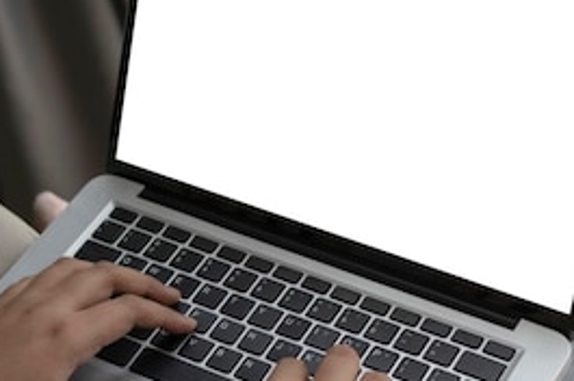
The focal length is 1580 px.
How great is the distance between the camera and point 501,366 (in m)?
1.02

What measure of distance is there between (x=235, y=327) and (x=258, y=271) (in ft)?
0.17

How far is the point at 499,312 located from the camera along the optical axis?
1051mm

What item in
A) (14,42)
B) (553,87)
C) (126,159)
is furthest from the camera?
(14,42)

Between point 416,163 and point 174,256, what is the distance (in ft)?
0.61

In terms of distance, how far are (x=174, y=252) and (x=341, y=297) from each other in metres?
0.13

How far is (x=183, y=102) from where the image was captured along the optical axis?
1144 millimetres

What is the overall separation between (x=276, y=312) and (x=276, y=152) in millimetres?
116

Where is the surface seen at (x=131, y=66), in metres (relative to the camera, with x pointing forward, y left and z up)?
(1.16, 0.11, 0.09)

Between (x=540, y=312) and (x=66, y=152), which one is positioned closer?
(x=540, y=312)

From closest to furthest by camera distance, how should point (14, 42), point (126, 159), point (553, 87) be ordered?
1. point (553, 87)
2. point (126, 159)
3. point (14, 42)

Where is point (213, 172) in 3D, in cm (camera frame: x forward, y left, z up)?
(115, 5, 1)

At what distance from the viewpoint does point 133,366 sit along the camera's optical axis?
1049 mm

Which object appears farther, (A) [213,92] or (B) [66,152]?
(B) [66,152]

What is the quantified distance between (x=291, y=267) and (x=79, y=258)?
0.49ft

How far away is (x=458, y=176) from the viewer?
1.05 metres

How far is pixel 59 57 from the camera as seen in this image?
5.49ft

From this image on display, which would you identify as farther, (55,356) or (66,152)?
(66,152)

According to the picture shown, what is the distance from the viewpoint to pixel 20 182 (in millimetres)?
1729

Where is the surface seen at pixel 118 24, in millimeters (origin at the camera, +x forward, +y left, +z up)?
(1617, 173, 169)

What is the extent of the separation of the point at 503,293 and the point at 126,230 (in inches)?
11.0

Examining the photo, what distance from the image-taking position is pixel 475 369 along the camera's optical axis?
1.02 metres

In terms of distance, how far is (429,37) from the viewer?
3.41ft
